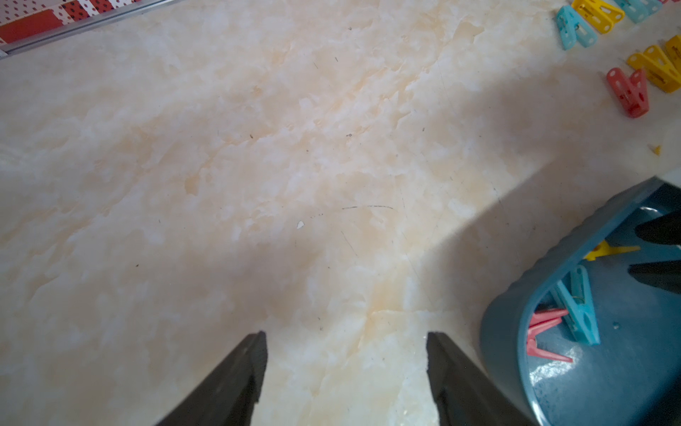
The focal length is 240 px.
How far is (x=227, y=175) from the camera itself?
0.23 m

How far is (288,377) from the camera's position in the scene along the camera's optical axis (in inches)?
7.04

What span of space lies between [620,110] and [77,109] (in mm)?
572

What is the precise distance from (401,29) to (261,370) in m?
0.34

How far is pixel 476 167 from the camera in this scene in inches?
9.22

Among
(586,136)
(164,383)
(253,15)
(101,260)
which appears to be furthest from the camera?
(253,15)

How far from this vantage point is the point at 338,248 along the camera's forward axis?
20.8cm

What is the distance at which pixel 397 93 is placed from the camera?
0.846 feet

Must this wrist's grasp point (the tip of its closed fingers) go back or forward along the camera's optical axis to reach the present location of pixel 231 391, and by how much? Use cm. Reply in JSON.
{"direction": "back", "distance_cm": 2.3}

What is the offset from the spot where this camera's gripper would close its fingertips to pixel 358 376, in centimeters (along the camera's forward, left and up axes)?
(8.5, -1.1, -6.7)

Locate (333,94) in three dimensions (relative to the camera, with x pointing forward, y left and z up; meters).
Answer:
(0.255, 0.011, 0.115)

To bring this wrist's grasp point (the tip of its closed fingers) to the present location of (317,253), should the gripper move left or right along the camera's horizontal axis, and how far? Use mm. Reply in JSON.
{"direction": "left", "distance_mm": 23}

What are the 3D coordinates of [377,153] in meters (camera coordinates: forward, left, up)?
(0.236, -0.033, 0.052)

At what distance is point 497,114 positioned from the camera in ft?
0.83

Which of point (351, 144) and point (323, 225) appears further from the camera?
point (351, 144)

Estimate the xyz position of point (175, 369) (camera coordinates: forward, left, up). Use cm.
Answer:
(17.9, 12.6, -11.2)

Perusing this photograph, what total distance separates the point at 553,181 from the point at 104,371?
0.41m

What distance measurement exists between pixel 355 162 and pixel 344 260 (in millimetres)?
89

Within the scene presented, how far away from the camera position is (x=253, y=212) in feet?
0.71

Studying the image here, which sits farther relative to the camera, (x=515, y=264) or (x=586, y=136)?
(x=586, y=136)

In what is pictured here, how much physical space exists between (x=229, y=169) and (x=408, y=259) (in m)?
0.18

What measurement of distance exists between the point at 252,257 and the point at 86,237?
0.14 meters

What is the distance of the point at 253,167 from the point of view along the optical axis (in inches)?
9.00

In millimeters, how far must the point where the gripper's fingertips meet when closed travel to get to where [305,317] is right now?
105

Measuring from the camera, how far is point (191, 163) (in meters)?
0.23

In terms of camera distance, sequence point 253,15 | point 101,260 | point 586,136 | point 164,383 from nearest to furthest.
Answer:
point 164,383 → point 101,260 → point 586,136 → point 253,15

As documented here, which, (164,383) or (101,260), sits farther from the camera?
(101,260)
